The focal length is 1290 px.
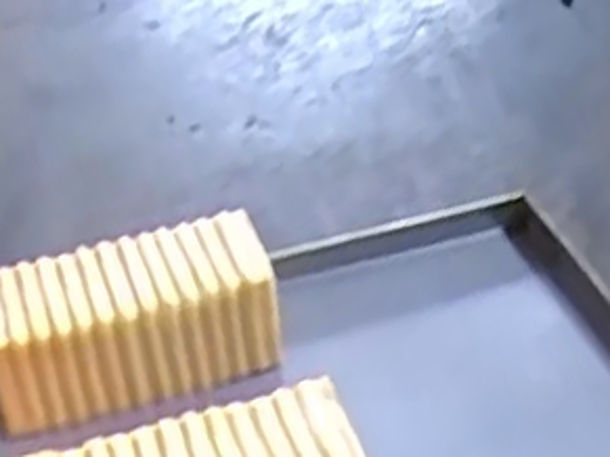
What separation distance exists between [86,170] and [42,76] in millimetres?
130

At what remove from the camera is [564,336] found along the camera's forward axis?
90.0 centimetres

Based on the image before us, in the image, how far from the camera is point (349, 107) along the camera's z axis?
1164 millimetres

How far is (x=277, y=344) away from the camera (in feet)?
2.894

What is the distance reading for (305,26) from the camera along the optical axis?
1273mm

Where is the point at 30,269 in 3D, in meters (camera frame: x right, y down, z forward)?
(-0.179, 0.027, 0.844)

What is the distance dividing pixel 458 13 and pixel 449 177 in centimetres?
31.0

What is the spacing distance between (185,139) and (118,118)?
151mm

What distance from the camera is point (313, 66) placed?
1.217 meters

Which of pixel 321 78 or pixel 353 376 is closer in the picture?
pixel 353 376

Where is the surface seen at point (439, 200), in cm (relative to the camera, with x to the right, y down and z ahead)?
(10.4, -2.2, 99.9)

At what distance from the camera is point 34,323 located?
0.890 meters

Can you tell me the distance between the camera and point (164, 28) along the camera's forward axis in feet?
4.167

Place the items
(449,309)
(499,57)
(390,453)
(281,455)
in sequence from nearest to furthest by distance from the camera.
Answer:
(281,455)
(390,453)
(449,309)
(499,57)

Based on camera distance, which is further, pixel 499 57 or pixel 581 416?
pixel 499 57

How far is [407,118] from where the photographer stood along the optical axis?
1.134 m

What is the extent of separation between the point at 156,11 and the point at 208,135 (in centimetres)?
21.5

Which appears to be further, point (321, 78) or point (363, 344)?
point (321, 78)

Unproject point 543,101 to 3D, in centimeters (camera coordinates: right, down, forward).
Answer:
(20.7, -11.0, 112.0)

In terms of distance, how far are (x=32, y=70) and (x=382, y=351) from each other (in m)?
0.457

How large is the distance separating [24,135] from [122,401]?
43.0 cm

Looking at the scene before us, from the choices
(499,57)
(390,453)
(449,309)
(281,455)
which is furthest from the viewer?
(499,57)

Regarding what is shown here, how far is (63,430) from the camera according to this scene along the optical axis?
0.850 m
